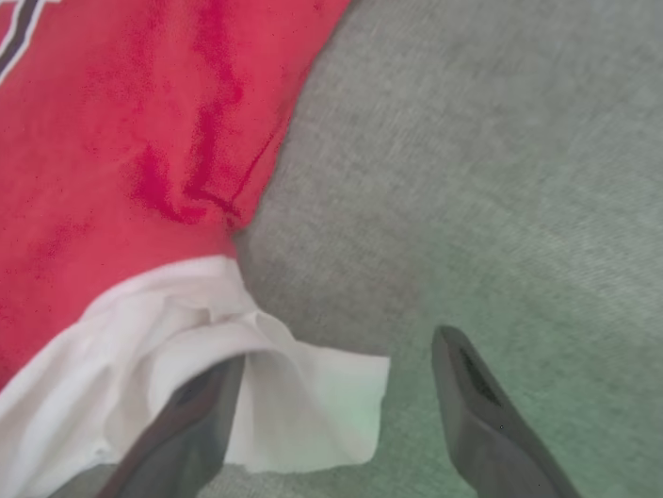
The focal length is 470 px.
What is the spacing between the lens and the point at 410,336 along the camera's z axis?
0.125 meters

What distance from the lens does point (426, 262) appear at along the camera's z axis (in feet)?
0.409

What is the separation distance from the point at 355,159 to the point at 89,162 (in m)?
0.078

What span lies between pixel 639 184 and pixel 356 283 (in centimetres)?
7.6

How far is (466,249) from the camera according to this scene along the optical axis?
0.123 m

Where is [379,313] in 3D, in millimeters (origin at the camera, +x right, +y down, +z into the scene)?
(13, 18, 126)

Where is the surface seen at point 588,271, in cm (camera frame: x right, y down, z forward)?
(6.6, 0.6, 11.9)

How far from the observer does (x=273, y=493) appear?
130mm

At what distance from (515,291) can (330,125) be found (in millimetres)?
66

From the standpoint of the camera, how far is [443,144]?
124 millimetres

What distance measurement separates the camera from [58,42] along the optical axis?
13.8 centimetres

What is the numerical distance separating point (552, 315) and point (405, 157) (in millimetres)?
56

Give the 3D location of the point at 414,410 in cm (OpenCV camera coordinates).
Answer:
(2.3, 4.4, 12.5)

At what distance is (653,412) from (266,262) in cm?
10.8

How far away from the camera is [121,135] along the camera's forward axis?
13.7 cm

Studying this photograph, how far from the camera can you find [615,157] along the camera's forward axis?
0.389ft

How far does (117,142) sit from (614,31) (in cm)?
14.0

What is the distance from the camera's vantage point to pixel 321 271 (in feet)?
0.421
